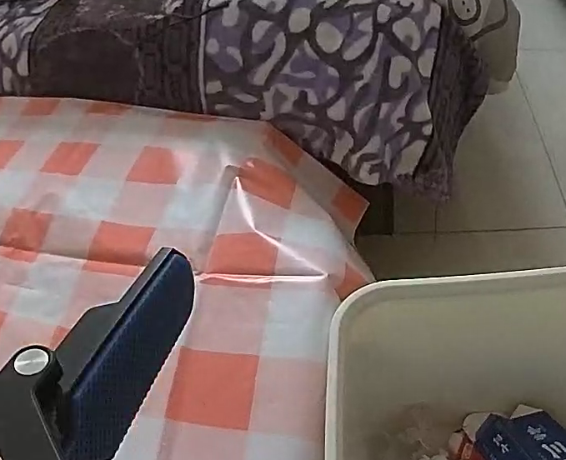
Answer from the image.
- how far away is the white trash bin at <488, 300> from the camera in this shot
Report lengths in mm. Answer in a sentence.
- The range from the camera to the white trash bin at <488, 300> is 357 millimetres.
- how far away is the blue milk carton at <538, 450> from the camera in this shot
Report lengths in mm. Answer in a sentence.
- The range from the camera to the blue milk carton at <538, 450> is 390 millimetres.
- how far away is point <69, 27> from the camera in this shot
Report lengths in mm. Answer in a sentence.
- The range from the camera to point <69, 27> is 603 millimetres.
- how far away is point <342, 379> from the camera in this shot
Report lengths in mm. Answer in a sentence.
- The range from the camera to point <342, 379> is 325 millimetres.
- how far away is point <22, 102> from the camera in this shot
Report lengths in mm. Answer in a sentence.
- The range from the camera to point <22, 102> is 630 millimetres.
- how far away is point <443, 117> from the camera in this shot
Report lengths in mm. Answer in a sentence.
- The range from the camera to point <443, 117> is 560 millimetres.
